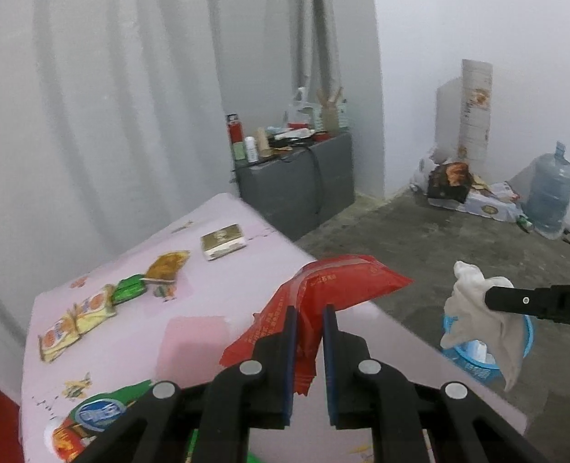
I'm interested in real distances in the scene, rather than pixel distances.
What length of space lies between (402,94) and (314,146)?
0.58 metres

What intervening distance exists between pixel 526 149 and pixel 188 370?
66.88 inches

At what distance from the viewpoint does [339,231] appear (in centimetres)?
130.2

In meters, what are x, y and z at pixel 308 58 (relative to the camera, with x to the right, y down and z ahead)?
(0.100, -0.897, 1.252)

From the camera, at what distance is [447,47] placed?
1.16 m

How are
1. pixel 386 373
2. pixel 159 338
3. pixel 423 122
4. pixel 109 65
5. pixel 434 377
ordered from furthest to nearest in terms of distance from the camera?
pixel 423 122 > pixel 109 65 > pixel 159 338 > pixel 434 377 > pixel 386 373

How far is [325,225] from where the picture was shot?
1.37m

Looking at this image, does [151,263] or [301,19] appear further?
[301,19]

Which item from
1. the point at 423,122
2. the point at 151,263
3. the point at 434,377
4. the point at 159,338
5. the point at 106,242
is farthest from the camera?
the point at 423,122

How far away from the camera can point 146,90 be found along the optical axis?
796 millimetres

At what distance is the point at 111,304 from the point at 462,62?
5.513 ft

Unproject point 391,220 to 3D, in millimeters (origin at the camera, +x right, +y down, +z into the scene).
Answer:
(521, -55, 1306)

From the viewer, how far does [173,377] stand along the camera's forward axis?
268 millimetres

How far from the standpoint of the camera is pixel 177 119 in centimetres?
91.6

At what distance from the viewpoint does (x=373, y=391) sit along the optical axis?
0.205 ft

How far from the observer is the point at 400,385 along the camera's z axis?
0.06m

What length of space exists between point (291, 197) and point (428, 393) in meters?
1.13

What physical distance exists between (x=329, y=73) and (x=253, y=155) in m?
0.68

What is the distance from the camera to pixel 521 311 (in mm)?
147

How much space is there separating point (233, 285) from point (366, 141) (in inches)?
46.55

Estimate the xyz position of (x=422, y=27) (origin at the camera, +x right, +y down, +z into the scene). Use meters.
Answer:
(0.707, -1.131, 1.092)

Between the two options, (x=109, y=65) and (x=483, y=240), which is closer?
(x=109, y=65)

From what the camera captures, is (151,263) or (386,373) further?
(151,263)
